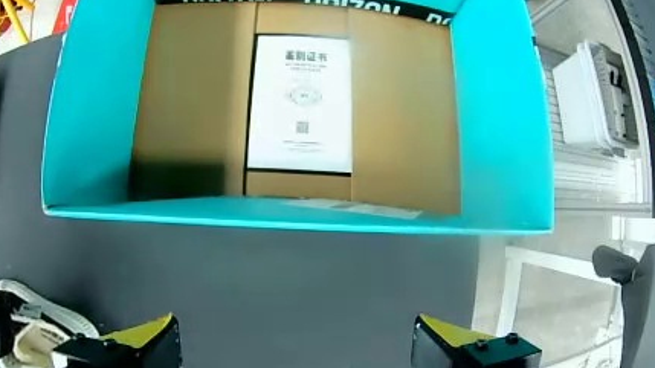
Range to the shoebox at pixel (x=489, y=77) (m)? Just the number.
0.274
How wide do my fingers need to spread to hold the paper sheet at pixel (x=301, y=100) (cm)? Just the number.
11.1
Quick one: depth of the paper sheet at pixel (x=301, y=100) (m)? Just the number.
0.346
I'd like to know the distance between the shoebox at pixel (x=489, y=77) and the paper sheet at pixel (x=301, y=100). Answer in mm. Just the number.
209
